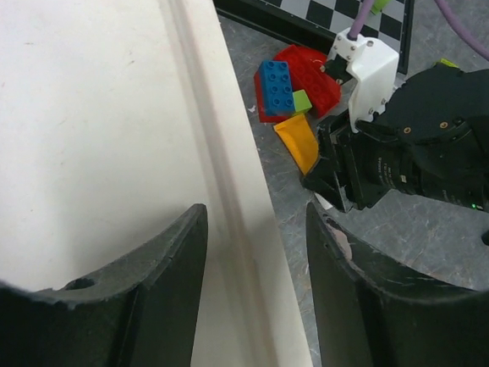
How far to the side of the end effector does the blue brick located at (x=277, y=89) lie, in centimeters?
Should be 2.4 cm to the right.
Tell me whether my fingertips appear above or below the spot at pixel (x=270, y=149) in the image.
The fingertips appear below the spot at pixel (x=270, y=149) in the image.
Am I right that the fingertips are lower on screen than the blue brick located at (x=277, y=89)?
Yes.
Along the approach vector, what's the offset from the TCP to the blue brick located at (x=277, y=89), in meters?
Roughly 0.254 m.
